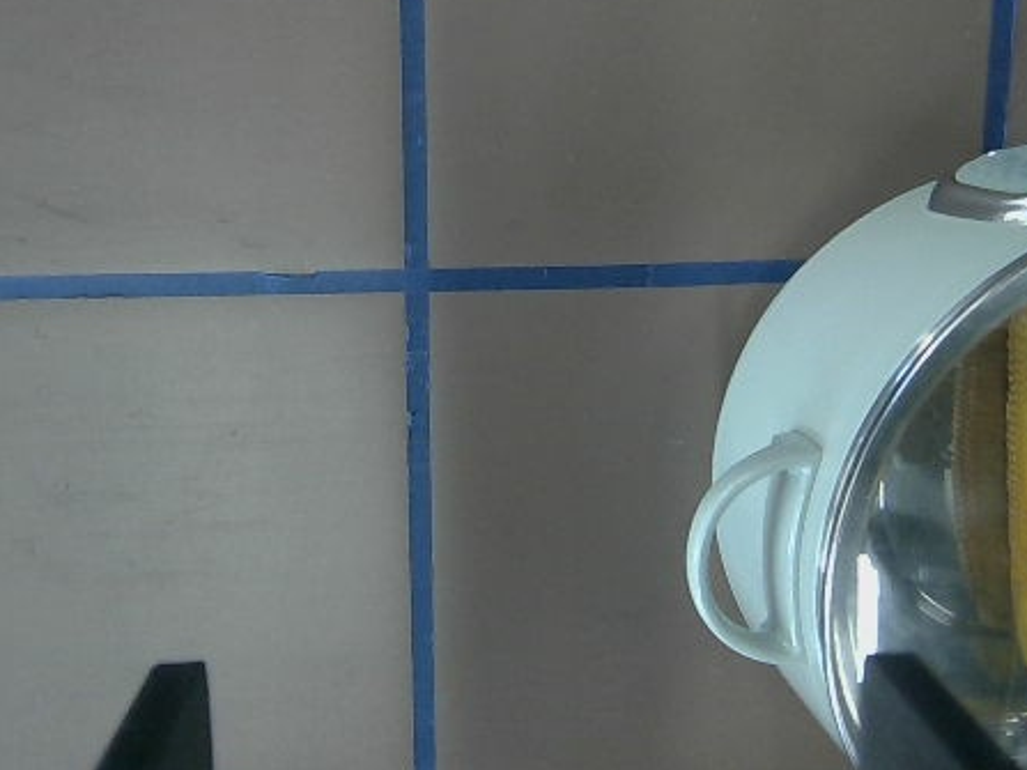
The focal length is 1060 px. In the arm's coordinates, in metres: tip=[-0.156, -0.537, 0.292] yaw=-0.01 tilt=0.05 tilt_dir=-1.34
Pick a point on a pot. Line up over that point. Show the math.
Pot: at (828, 504)
Going straight down, the gripper lands at: (464, 332)
Offset right in the image ≈ 0.106 m
Offset up in the image ≈ -0.029 m
Image right, in the arm's axes = (cos(yaw), sin(yaw)) = (cos(-0.01), sin(-0.01)) = (1.000, -0.010)
Image up, in the arm's axes = (-sin(yaw), cos(yaw)) = (0.010, 1.000)
Move = offset right × image right + offset up × image up = 0.106 × (1.000, -0.010) + (-0.029) × (0.010, 1.000) = (0.106, -0.030) m
New position = tip + move = (-0.156, -0.537) + (0.106, -0.030) = (-0.050, -0.567) m
Distance to move = √(0.106² + (-0.030)²) = 0.110 m
Lined up before moving (within 0.02 m)? 0.110 ≥ 0.02, so no
